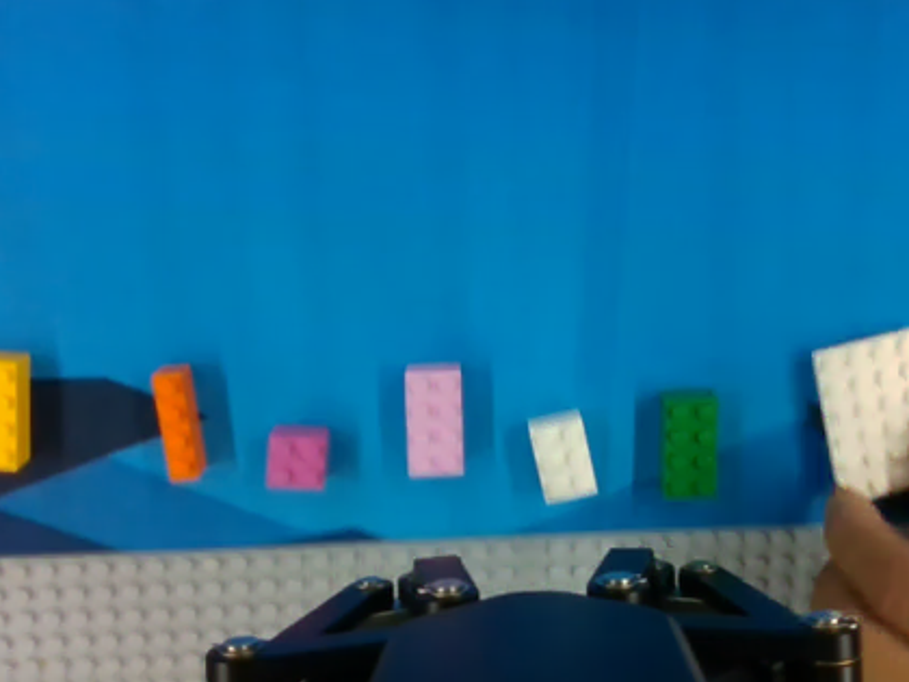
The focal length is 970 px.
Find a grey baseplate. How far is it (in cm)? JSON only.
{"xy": [98, 618], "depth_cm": 29.5}
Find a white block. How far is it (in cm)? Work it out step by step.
Location: (868, 371)
Edge pixels: (864, 341), (891, 492)
Span in pixels = √((891 − 864)² + (492 − 341)²) = 153 px
Real span ≈ 4.8 cm
Depth = focal length × real span ÷ span in pixels = 970 × 4.8 ÷ 153 = 30.4 cm
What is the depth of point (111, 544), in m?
0.294
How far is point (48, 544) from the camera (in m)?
0.293
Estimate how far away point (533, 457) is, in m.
0.302
